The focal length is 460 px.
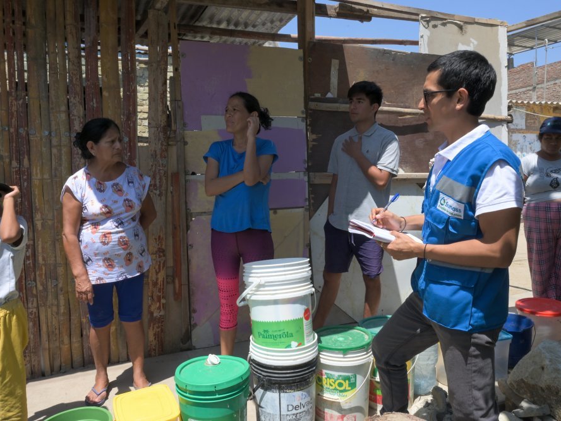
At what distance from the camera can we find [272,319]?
2.53 meters

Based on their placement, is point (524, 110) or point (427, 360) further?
point (524, 110)

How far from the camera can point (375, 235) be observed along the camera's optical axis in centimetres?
201

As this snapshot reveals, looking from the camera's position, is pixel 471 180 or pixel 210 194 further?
pixel 210 194

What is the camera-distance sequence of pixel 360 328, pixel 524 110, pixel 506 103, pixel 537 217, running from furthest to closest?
pixel 524 110
pixel 506 103
pixel 537 217
pixel 360 328

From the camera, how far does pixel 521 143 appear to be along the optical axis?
13502 millimetres

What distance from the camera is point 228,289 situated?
316 centimetres

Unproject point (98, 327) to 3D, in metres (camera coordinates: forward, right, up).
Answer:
(3.05, -1.20, -0.77)

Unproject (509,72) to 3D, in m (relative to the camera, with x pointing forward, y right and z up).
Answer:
(20.25, 10.15, 6.12)

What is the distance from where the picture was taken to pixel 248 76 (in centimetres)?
395

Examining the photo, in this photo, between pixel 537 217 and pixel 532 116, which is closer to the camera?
pixel 537 217

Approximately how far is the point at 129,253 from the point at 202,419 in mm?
1240

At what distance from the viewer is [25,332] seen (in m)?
2.56

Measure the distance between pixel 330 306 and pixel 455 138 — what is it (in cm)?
218

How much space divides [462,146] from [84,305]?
2.96 meters

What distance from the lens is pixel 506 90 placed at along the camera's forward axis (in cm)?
525

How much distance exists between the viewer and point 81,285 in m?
2.87

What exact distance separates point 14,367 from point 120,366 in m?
1.25

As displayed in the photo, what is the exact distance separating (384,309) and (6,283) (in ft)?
10.9

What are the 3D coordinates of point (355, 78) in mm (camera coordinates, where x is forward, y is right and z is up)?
(4395, 724, 1269)

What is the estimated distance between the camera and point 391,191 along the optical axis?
465 centimetres

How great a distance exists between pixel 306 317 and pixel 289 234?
1.60m

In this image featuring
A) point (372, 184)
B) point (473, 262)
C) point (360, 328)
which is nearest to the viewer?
point (473, 262)
